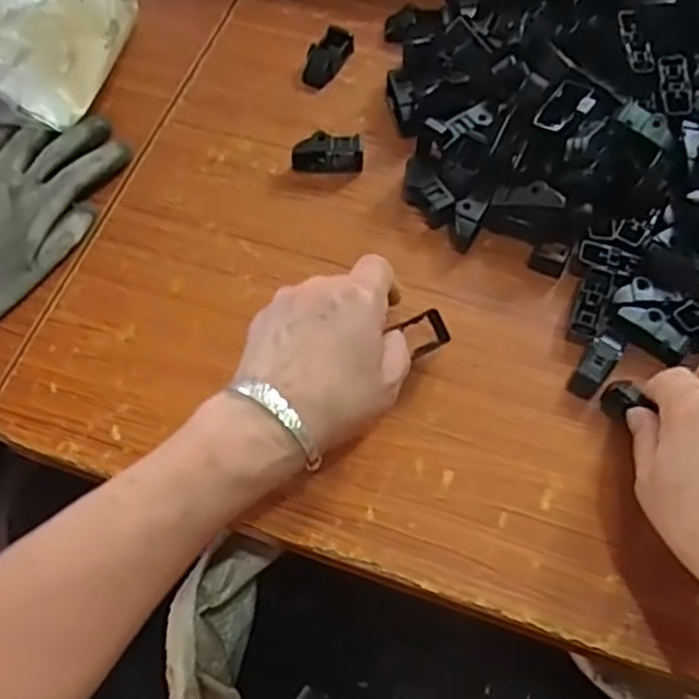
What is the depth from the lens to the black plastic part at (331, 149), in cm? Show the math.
Opposite edges: (291, 153), (363, 153)
Physical span across the view ≈ 5.1 cm
Span in the image = 363 - 291 = 72 px
Focal length ≈ 720 px
Distance = focal length * physical span / span in the image = 720 * 5.1 / 72 = 51.0 cm
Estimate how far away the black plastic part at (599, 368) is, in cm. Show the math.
Opposite edges: (616, 331), (574, 395)
Physical span across the view ≈ 4.6 cm
Span in the image = sqrt((616 - 574)^2 + (395 - 331)^2) = 77 px
Distance = focal length * physical span / span in the image = 720 * 4.6 / 77 = 43.0 cm
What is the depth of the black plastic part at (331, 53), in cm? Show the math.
Opposite edges: (346, 29), (305, 84)
Physical span across the view ≈ 5.3 cm
Span in the image = sqrt((346 - 305)^2 + (84 - 29)^2) = 69 px
Distance = focal length * physical span / span in the image = 720 * 5.3 / 69 = 55.3 cm
